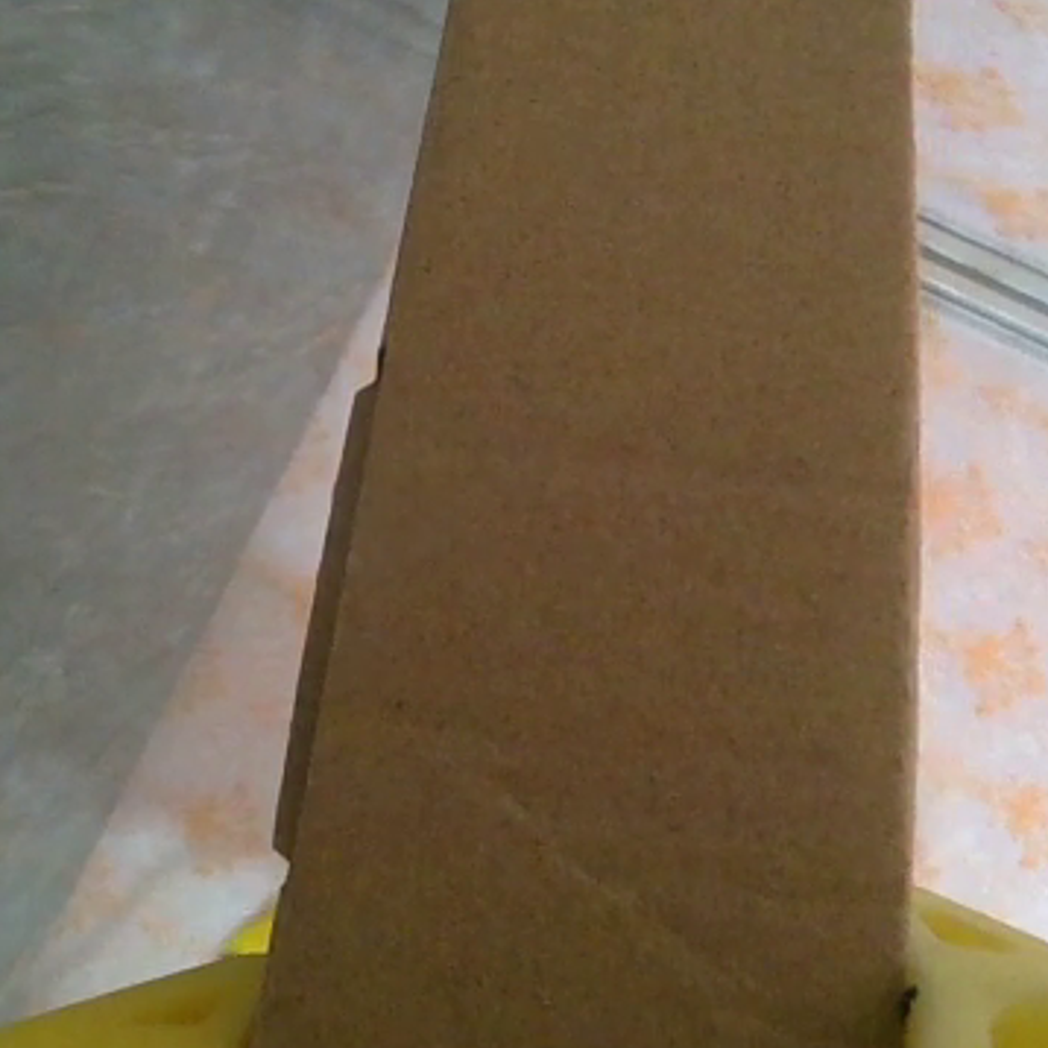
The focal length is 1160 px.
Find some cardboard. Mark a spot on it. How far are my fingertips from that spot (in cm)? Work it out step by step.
Where the fingertips would meet: pixel (530, 964), depth ≈ 9.4 cm
Cardboard: pixel (584, 982), depth ≈ 7.5 cm
Forward = object depth − fingertip depth = 7.5 − 9.4 = -1.9 cm
Right of the fingertips ≈ 0.3 cm
Down from the fingertips ≈ -0.6 cm
Distance = √(forward² + right² + down²) = √((-1.9)² + 0.3² + (-0.6)²) = 2.0 cm
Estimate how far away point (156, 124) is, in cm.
30.1
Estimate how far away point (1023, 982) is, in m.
0.073
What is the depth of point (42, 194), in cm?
26.8
